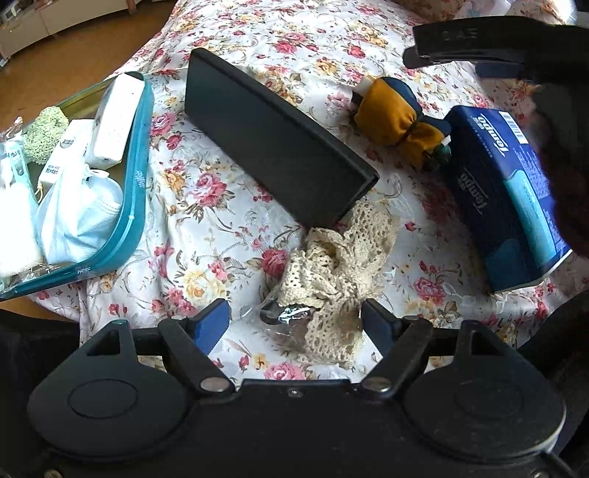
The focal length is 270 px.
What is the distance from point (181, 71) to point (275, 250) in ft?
0.649

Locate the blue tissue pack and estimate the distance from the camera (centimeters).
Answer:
(511, 194), 15.4 centimeters

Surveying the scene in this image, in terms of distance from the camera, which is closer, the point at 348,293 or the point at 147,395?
the point at 147,395

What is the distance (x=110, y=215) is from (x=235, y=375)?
13.2 cm

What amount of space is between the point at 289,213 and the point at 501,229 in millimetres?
163

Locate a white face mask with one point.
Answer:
(81, 217)

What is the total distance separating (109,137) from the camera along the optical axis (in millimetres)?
158

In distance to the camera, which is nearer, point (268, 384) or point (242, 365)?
point (268, 384)

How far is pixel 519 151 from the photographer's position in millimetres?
169

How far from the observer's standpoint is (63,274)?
5.47 inches

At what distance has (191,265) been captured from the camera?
0.171m

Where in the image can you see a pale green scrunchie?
[46,134]

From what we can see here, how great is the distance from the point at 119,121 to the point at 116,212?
2.93 inches

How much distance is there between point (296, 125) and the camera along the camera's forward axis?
5.57 inches

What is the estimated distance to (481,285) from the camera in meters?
0.186

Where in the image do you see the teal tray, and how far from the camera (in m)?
(136, 183), 0.162 m

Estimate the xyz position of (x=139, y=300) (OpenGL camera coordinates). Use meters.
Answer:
(-0.107, -0.041, -0.162)

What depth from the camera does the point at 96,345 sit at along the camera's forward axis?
70 mm

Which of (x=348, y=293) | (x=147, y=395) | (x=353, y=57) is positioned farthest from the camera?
(x=353, y=57)

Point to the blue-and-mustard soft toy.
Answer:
[398,114]

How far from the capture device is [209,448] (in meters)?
0.040

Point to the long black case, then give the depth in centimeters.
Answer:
(276, 143), 15.8 centimeters

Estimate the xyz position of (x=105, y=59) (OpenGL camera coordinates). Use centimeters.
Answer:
(-82.1, 77.7, -76.1)
